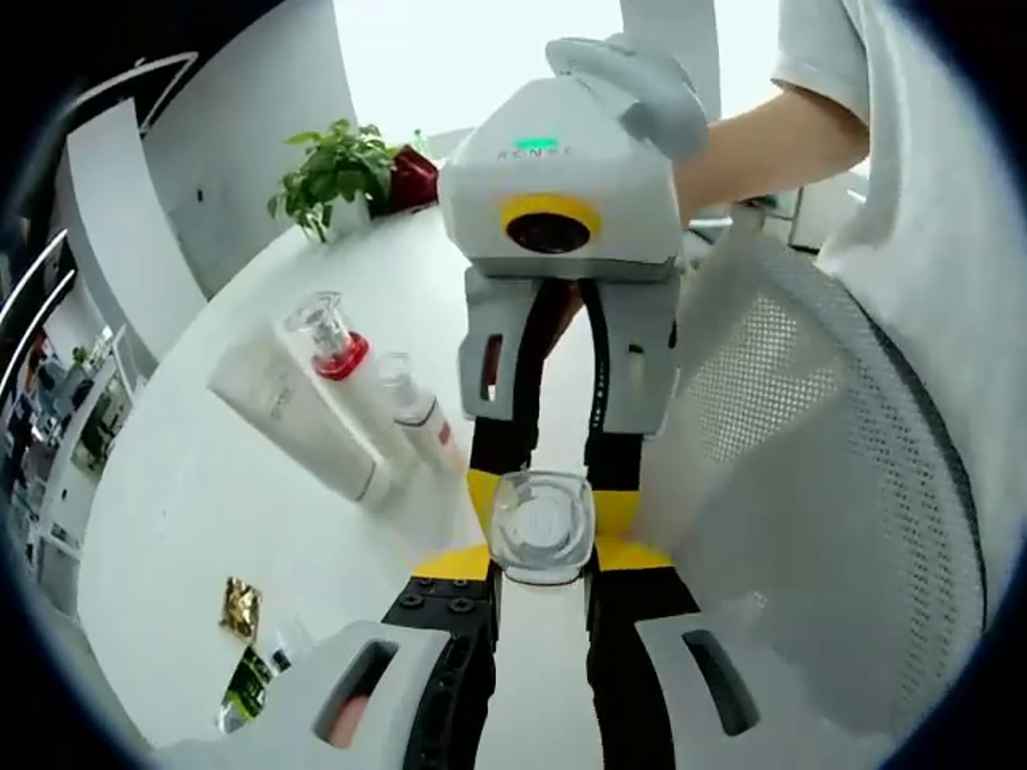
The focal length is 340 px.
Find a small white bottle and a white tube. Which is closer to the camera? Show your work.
Small white bottle: pixel (419, 416), depth: about 21.8 cm
White tube: pixel (259, 377), depth: about 15.1 cm
Depths: 15.1 < 21.8
Closer: white tube
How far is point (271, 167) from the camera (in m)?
1.648
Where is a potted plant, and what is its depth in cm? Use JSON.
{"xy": [347, 167], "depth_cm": 63.2}
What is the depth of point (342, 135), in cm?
65.7
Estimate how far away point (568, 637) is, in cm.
18.4
